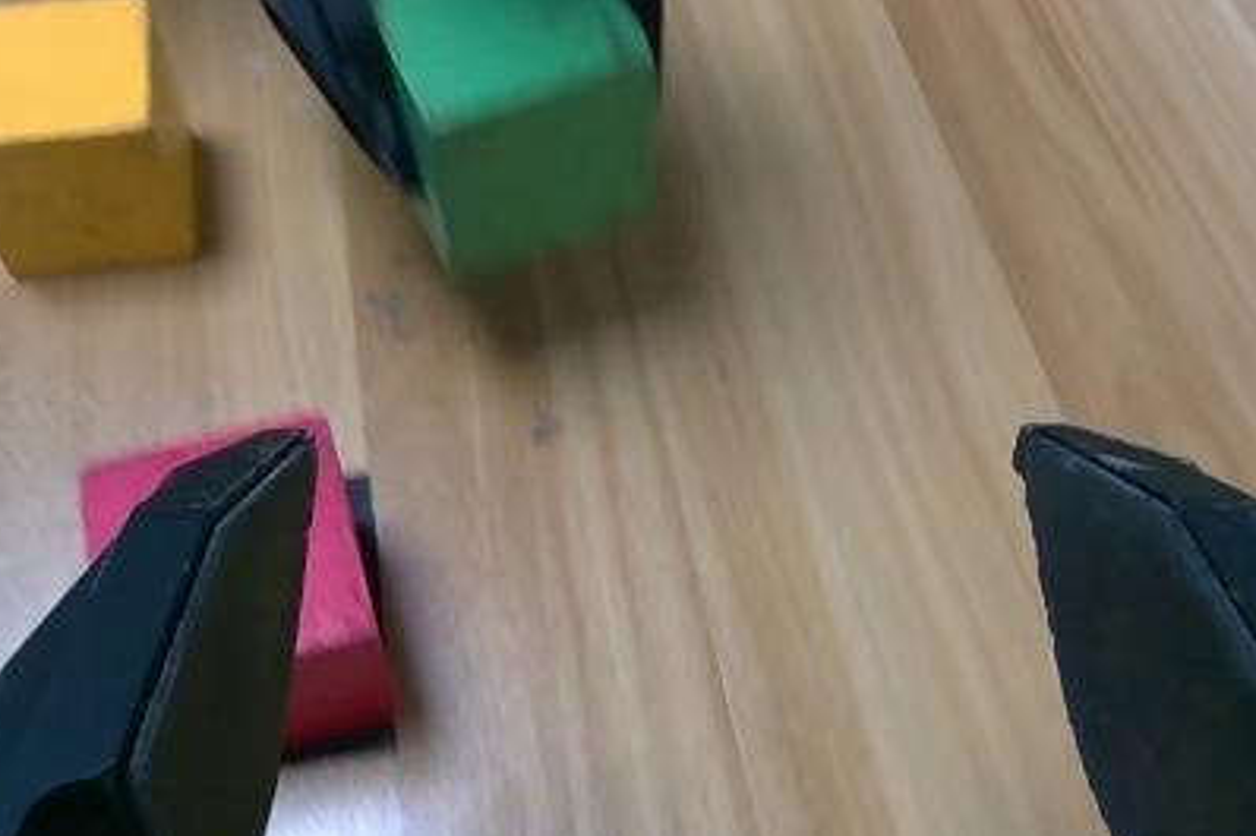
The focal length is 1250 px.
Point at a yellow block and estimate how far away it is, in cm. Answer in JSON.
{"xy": [67, 149], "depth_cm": 23.9}
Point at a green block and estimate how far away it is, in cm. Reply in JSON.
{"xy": [525, 61], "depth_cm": 21.1}
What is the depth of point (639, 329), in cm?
26.0
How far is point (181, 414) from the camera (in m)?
0.244
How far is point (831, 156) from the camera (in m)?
0.288
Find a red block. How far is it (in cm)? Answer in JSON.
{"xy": [342, 692], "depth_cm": 19.8}
